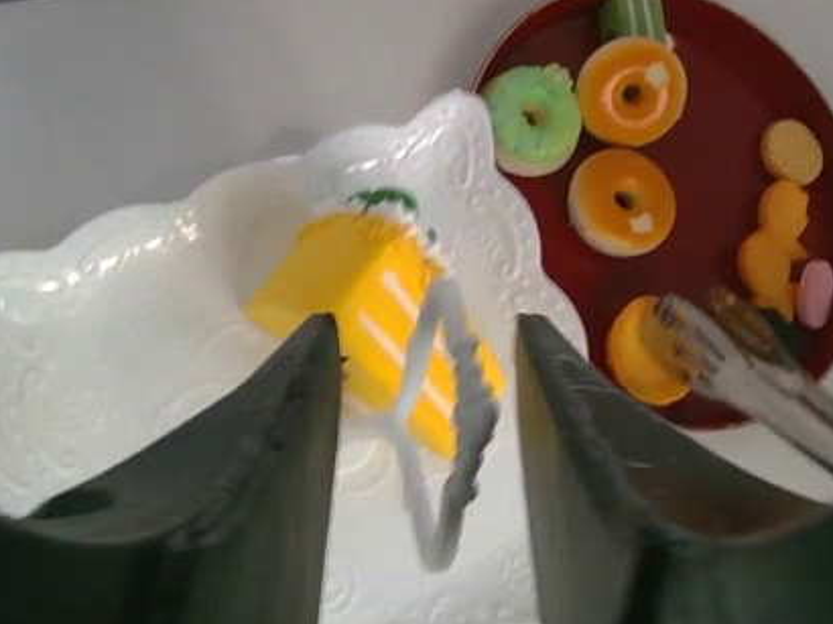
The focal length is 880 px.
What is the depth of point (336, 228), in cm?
21.6
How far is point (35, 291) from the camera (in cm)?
20.9
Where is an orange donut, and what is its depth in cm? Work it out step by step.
Pixel: (632, 90)
Edge pixels: (578, 91), (687, 91)
Apparent size = 687 - 578 = 109 px
Real size ~ 7.1 cm
Distance = focal length * real size / apparent size = 880 * 7.1 / 109 = 57.3 cm
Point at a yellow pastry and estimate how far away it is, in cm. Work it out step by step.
Pixel: (789, 141)
Edge pixels: (769, 129), (816, 176)
Apparent size = sqrt((816 - 769)**2 + (176 - 129)**2) = 66 px
Real size ~ 4.7 cm
Distance = focal length * real size / apparent size = 880 * 4.7 / 66 = 62.7 cm
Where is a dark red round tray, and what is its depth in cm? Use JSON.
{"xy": [752, 90], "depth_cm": 62.8}
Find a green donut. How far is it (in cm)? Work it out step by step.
Pixel: (531, 96)
Edge pixels: (523, 67), (546, 174)
Apparent size = sqrt((546 - 523)**2 + (174 - 67)**2) = 109 px
Real size ~ 6.8 cm
Distance = focal length * real size / apparent size = 880 * 6.8 / 109 = 54.9 cm
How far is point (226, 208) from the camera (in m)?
0.227
